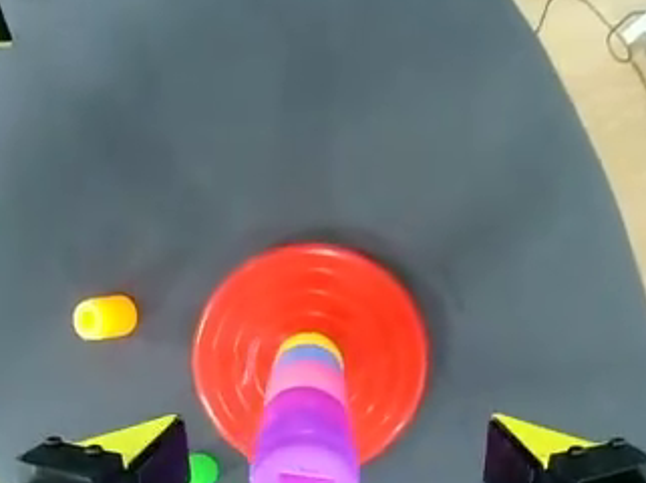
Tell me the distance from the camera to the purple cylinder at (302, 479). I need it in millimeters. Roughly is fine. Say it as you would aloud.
One hundred seven millimetres
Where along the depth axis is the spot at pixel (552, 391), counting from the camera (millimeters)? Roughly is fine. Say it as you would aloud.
Three hundred millimetres
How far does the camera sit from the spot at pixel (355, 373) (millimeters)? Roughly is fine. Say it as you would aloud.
Two hundred eighty-four millimetres
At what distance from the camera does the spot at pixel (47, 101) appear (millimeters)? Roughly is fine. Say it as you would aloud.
Three hundred thirty-five millimetres
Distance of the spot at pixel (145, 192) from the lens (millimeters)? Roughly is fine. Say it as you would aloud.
Three hundred twenty-four millimetres
